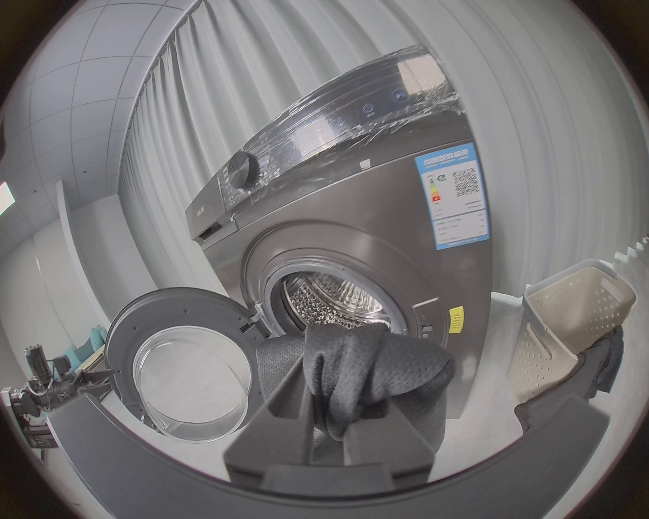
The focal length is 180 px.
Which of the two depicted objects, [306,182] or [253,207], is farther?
[253,207]

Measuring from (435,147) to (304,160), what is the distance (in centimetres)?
15.5

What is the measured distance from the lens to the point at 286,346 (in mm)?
109

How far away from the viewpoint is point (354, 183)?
0.664ft

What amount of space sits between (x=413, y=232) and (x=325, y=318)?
45.2 centimetres

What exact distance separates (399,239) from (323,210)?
10.7 cm

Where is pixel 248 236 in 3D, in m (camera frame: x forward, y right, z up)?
(0.320, -0.148, 0.044)

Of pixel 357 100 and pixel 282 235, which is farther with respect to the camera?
pixel 282 235

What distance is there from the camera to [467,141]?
13.1 cm

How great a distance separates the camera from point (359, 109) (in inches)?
6.13

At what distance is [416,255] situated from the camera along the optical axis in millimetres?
212

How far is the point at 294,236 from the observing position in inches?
11.32

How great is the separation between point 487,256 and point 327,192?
0.22m

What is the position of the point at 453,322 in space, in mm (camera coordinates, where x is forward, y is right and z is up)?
(225, 197, -98)

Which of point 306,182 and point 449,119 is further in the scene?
point 306,182

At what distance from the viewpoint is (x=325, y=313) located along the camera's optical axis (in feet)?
1.90

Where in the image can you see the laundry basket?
[575, 304]

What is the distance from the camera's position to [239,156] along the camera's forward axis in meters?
0.24
